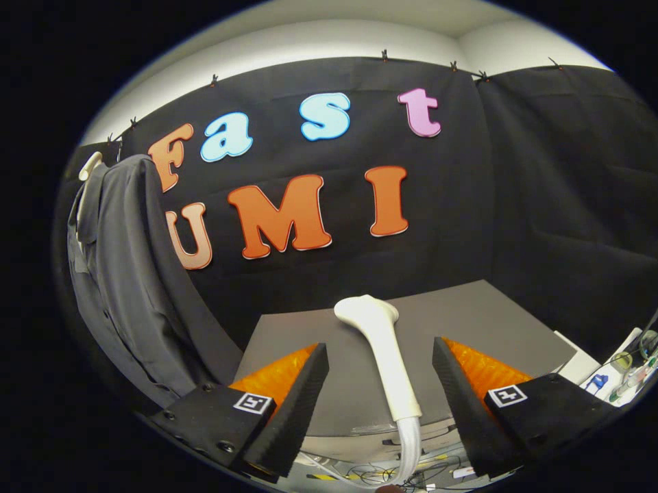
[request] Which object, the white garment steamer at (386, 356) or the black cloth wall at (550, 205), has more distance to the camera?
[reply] the black cloth wall
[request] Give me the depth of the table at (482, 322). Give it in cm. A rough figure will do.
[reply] 32 cm
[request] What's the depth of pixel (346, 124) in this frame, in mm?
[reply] 828 mm
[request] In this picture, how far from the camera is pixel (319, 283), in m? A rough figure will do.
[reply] 1.00 m
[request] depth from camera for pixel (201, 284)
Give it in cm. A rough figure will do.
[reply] 94 cm
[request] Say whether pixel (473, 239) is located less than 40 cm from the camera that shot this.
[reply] no
